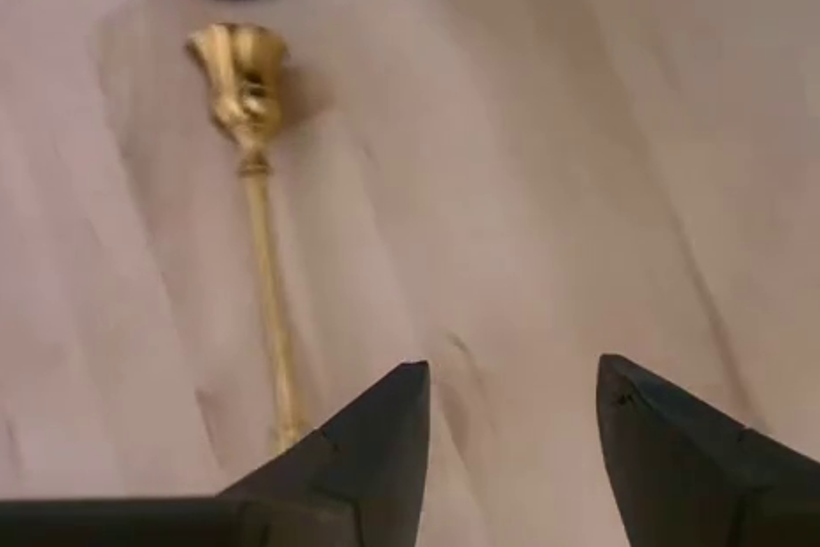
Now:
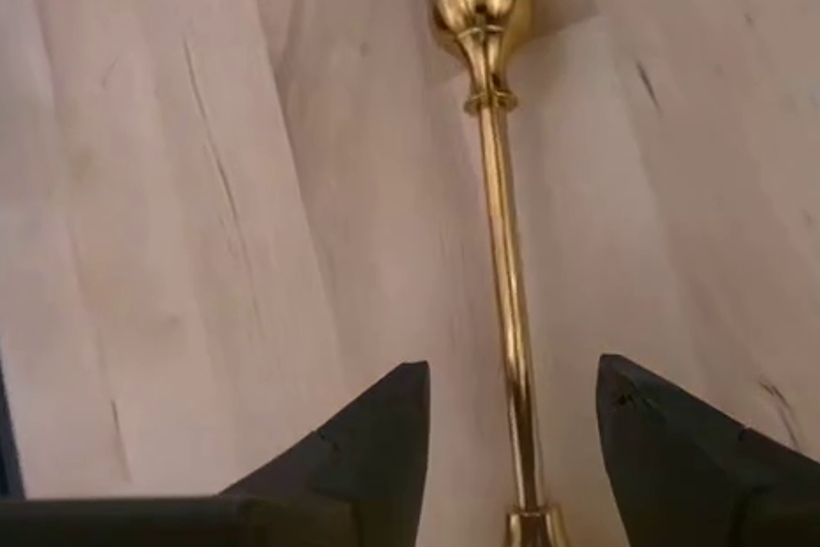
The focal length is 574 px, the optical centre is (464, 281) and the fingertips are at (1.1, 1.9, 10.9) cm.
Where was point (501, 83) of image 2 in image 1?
[262, 159]
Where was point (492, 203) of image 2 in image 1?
[256, 242]
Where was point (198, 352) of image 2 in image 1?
[79, 371]
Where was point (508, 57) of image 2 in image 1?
[268, 141]
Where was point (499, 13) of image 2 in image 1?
[258, 114]
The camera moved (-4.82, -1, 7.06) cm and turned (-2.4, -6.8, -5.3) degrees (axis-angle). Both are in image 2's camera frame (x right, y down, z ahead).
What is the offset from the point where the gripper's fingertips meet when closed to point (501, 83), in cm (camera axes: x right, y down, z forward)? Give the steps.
Same point in image 1: (262, 159)
Lens distortion: small
With the camera's turn undone = (262, 159) rotated by (2.4, 6.8, 5.3) degrees = (347, 123)
Shift in x = 347 - 501 = -154 px
Pixels from centre = 347 - 464 = -117 px
Depth = (focal length * move right - pixels from centre * move ahead) / shift = (574 * (-4.82) - (-117) * 7.06) / (-154) = (-2766.68 - (-826.02)) / (-154) = -1940.66 / (-154) = 12.6 cm
Right of the camera = (x - centre x) * depth / focal length = (501 - 464) * 12.6 / 574 = 0.8 cm
Down from the camera = (y - centre y) * depth / focal length = (83 - 281) * 12.6 / 574 = -4.3 cm
From the fingertips = (right, down, depth) - fingertips = (0.8, -4.3, 12.6) - (1.1, 1.9, 10.9) = (-0.3, -6.2, 1.7) cm
If I closed now, would that point be between the fingertips? no
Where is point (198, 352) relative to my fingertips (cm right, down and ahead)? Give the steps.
Same point in image 1: (79, 371)
Lens distortion: small
With the camera's turn undone = (79, 371) rotated by (2.4, 6.8, 5.3) degrees = (167, 311)
Shift in y = 311 - 352 = -41 px
Pixels from centre = 311 - 281 = 30 px
Depth = (focal length * move down - pixels from centre * move ahead) / shift = (574 * (-1) - 30 * 7.06) / (-41) = (-574 - 211.8) / (-41) = -785.8 / (-41) = 19.2 cm
Right of the camera = (x - centre x) * depth / focal length = (198 - 464) * 19.2 / 574 = -8.9 cm
Down from the camera = (y - centre y) * depth / focal length = (352 - 281) * 19.2 / 574 = 2.4 cm
From the fingertips = (right, down, depth) - fingertips = (-8.9, 2.4, 19.2) - (1.1, 1.9, 10.9) = (-10.0, 0.5, 8.3) cm
If I closed now, would that point be between the fingertips? no
